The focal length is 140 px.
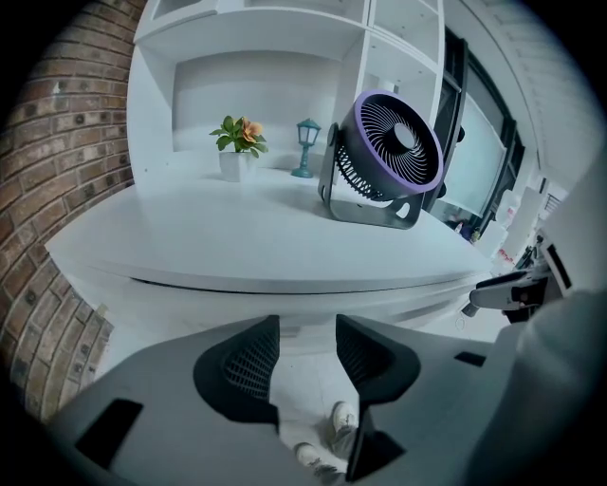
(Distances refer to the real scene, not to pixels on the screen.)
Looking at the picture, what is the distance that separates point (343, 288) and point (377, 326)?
0.133 ft

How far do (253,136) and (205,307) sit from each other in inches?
12.02

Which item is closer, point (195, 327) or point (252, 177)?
point (195, 327)

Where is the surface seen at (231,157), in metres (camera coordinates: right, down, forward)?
(-0.156, -0.188, 0.256)

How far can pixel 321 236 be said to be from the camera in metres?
0.153

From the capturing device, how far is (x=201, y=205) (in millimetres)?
181

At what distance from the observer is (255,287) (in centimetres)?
9.7

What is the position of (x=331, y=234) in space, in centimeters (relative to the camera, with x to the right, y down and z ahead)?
(2.9, -1.2, 15.9)

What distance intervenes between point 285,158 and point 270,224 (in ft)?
1.753

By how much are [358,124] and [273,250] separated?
15.3 centimetres

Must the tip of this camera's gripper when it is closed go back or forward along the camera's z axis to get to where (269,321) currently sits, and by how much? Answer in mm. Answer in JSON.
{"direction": "back", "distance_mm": 20}

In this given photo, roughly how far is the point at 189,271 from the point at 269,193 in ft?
0.665

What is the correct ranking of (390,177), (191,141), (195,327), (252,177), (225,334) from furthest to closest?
(191,141), (252,177), (390,177), (195,327), (225,334)

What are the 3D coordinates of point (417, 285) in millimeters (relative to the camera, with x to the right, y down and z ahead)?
(115, 41, 124)

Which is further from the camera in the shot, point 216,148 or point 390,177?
point 216,148

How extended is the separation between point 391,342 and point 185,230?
195 millimetres

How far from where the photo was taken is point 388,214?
0.799ft

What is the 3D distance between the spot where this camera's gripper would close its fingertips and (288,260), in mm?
47

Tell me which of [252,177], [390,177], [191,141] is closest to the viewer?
[390,177]

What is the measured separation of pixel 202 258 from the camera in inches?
3.99

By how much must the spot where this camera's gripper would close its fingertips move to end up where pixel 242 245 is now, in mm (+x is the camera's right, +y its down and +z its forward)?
(-65, -54, 13)

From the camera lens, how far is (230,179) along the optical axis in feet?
0.964

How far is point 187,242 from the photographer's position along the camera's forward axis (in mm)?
113

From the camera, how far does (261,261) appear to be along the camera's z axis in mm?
110

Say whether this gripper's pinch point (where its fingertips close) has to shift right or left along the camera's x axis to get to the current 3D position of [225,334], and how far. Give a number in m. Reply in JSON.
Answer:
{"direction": "left", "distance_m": 0.050}

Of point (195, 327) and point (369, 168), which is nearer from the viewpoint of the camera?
point (195, 327)

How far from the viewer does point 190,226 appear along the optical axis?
0.135m
